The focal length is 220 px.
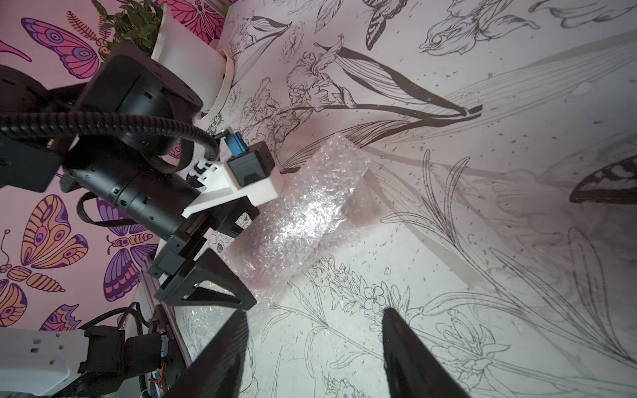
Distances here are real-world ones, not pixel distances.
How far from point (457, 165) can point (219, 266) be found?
0.22 m

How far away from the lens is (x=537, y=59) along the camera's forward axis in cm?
15.8

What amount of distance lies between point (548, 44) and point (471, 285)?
6.54 inches

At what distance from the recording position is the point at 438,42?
0.21m

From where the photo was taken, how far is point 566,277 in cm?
13.0

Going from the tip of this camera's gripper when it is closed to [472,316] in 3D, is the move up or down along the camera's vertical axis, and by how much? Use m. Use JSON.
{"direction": "down", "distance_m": 0.028}

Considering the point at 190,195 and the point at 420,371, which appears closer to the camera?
the point at 420,371

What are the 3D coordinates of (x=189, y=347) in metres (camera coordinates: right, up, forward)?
(-0.222, -0.253, 0.400)

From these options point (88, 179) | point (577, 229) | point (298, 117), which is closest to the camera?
point (577, 229)

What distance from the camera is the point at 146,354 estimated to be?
0.41 m

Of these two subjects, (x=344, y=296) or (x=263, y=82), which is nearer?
(x=344, y=296)

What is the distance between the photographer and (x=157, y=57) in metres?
0.41

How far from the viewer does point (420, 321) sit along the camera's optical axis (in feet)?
0.57

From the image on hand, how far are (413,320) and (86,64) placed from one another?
2.532 ft

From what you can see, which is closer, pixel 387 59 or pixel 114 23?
pixel 387 59

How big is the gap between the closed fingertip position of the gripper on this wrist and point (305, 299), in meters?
0.17

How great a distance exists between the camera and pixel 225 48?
57.3 cm

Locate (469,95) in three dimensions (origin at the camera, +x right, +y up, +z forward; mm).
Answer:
(127, 76, 182)

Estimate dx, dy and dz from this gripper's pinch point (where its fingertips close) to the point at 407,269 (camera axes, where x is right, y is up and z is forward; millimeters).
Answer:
(78, -7, 93)

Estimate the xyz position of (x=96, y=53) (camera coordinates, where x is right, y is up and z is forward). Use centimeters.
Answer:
(-49.8, 30.2, 51.1)

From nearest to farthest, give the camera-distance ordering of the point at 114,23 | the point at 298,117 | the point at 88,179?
the point at 88,179 < the point at 298,117 < the point at 114,23

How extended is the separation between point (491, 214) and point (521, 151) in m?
0.04

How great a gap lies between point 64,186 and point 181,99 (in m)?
0.14

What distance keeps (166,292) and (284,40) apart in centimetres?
39.1

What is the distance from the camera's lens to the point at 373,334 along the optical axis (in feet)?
0.65

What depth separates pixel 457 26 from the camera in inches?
7.85

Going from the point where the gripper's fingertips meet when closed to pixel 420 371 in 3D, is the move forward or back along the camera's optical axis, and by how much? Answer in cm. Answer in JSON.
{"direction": "back", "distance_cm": 3.2}
